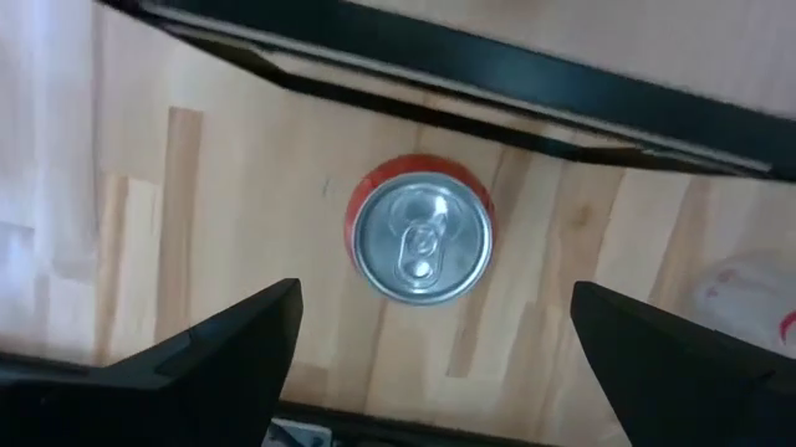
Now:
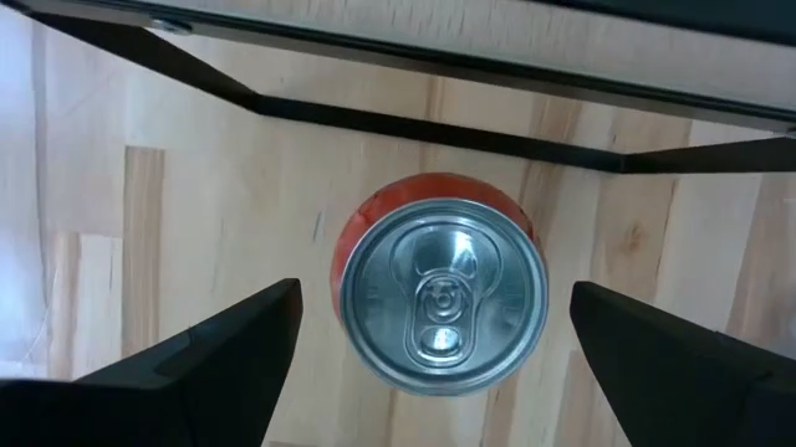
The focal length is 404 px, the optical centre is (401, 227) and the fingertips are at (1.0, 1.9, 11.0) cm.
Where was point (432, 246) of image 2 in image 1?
[417, 204]
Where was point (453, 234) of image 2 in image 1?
[433, 197]
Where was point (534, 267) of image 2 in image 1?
[485, 225]
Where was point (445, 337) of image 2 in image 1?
[422, 267]
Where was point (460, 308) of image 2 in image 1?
[433, 247]
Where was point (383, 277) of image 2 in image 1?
[382, 225]
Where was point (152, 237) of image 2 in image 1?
[189, 186]
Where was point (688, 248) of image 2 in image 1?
[626, 229]
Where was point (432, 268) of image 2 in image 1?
[416, 218]
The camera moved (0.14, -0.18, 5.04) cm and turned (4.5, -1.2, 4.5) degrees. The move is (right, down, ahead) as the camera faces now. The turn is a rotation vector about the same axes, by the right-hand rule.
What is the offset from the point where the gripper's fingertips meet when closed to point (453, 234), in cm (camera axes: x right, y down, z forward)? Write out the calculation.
Match in image 1: (433, 197)
Lens distortion: small
With the camera's turn undone = (433, 197) rotated by (-4.5, 1.2, -4.5) degrees = (440, 226)
Disparity in x = 440 - 453 = -13 px
Pixels from centre = 440 - 401 = 39 px
Depth = (focal length × move right - pixels from centre × move ahead) / disparity = (404 × 0.14 - 39 × 5.04) / (-13) = (56.56 - 196.56) / (-13) = -140 / (-13) = 10.8 cm
Right of the camera = (x - centre x) × depth / focal length = (453 - 401) × 10.8 / 404 = 1.4 cm
Down from the camera = (y - centre y) × depth / focal length = (234 - 227) × 10.8 / 404 = 0.2 cm
Offset = (right, down, depth) - fingertips = (1.4, 0.2, 10.8) - (1.0, 1.9, 11.0) = (0.4, -1.7, -0.2) cm
Between the fingers? maybe
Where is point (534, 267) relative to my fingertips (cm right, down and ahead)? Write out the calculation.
Match in image 1: (485, 225)
Lens distortion: small
With the camera's turn undone = (485, 225) rotated by (-4.5, 1.2, -4.5) degrees = (495, 250)
Disparity in x = 495 - 534 = -39 px
Pixels from centre = 495 - 401 = 94 px
Depth = (focal length × move right - pixels from centre × move ahead) / disparity = (404 × 0.14 - 94 × 5.04) / (-39) = (56.56 - 473.76) / (-39) = -417.2 / (-39) = 10.7 cm
Right of the camera = (x - centre x) × depth / focal length = (534 - 401) × 10.7 / 404 = 3.5 cm
Down from the camera = (y - centre y) × depth / focal length = (267 - 227) × 10.7 / 404 = 1.1 cm
Offset = (right, down, depth) - fingertips = (3.5, 1.1, 10.7) - (1.0, 1.9, 11.0) = (2.5, -0.8, -0.3) cm
Between the fingers? maybe
